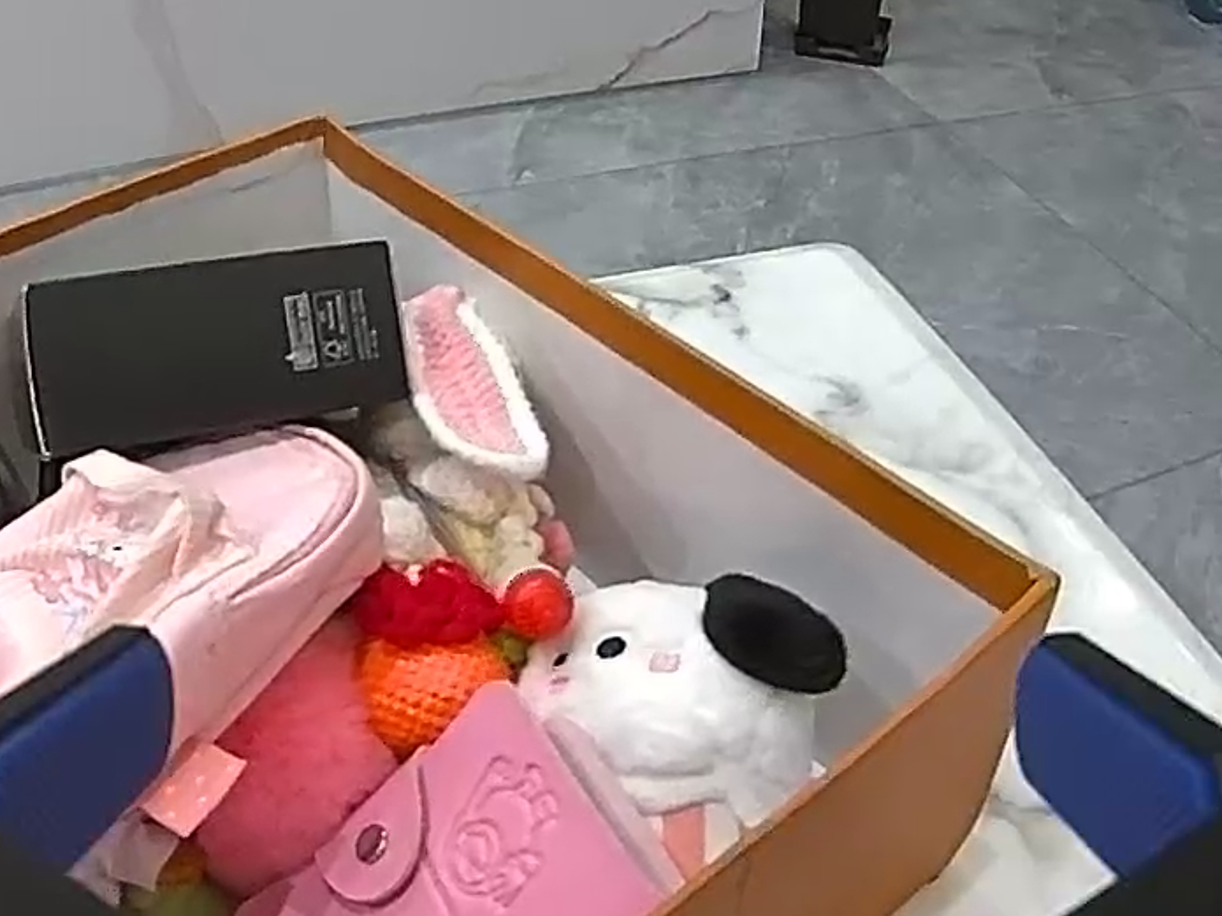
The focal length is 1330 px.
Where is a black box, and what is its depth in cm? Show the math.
Position in the image: (217, 347)
Endpoints: (200, 262), (225, 434)
Span in pixels = √((225 − 200)² + (434 − 262)²) = 174 px
Real span ≈ 4.5 cm
Depth = focal length × real span ÷ span in pixels = 1330 × 4.5 ÷ 174 = 34.4 cm
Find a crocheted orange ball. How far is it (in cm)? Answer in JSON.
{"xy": [412, 688], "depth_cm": 31.0}
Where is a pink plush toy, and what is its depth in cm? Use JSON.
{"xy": [305, 744], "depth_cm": 29.9}
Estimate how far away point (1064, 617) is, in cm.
43.7
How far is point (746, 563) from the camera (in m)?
0.36
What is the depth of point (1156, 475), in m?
1.11
